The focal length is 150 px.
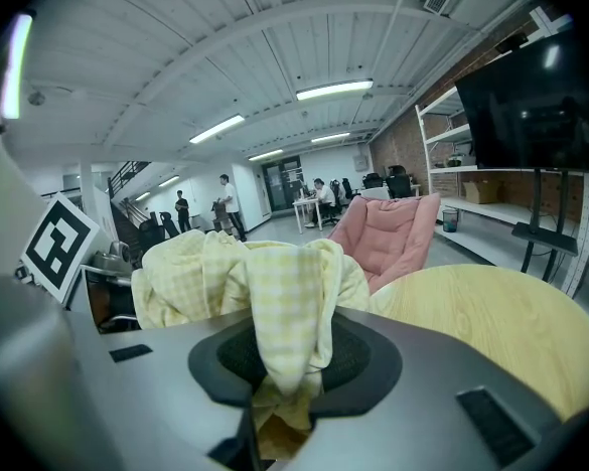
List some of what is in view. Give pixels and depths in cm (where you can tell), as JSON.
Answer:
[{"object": "pink seat", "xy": [387, 239], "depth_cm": 87.5}, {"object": "cloth", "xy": [279, 326]}]

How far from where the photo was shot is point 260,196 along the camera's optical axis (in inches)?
214.15

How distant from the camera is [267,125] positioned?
3.349m

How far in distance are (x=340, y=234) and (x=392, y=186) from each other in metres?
1.676

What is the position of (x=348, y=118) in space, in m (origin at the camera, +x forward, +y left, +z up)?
(3.594, -1.576, 3.404)

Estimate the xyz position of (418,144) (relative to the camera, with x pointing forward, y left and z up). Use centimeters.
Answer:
(237.8, -263.5, 191.5)

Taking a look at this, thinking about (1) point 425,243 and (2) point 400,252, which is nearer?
(1) point 425,243

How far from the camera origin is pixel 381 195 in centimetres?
204.4

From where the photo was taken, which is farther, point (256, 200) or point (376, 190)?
point (256, 200)

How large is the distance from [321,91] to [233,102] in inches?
61.79

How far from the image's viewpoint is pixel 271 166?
16.791 ft

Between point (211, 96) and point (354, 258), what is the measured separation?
305.4 centimetres

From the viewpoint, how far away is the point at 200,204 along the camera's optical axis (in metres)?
4.825

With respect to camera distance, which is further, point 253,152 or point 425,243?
point 253,152

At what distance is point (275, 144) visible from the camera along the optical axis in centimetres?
466.8

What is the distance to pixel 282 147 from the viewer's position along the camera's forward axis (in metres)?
4.742

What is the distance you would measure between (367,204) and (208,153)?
5.041 meters

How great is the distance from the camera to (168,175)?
4.520 meters
